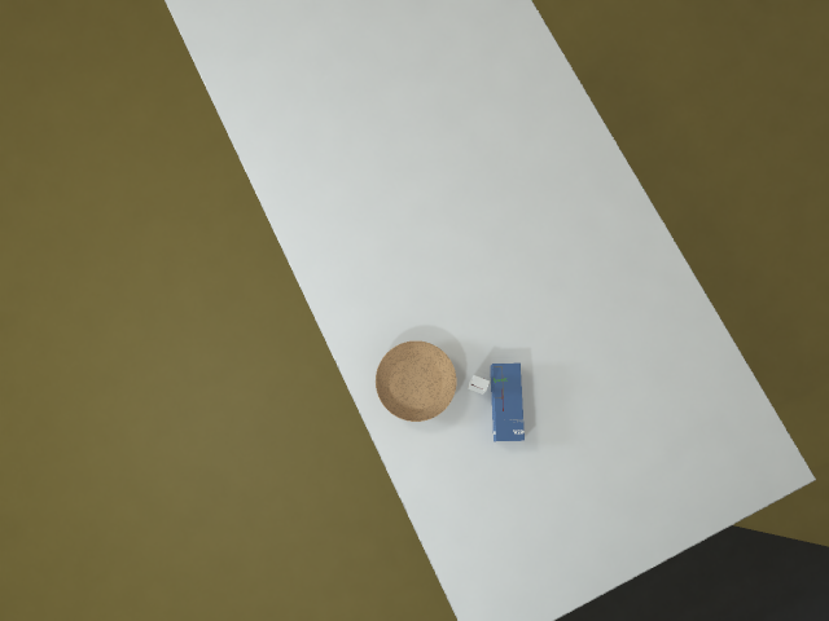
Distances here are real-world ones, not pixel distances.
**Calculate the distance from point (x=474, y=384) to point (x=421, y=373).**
0.103 meters

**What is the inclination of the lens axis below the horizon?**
78 deg

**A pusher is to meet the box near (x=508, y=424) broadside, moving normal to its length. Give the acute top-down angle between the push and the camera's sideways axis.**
2 deg

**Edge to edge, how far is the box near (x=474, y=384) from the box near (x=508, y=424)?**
0.008 meters

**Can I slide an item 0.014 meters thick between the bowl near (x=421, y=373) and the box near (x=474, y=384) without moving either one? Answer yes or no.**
Yes

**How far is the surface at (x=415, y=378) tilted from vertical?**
90 deg

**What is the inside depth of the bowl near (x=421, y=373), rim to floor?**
0.027 meters

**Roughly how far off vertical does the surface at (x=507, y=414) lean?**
90 deg

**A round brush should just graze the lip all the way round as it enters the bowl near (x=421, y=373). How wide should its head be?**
0.128 meters

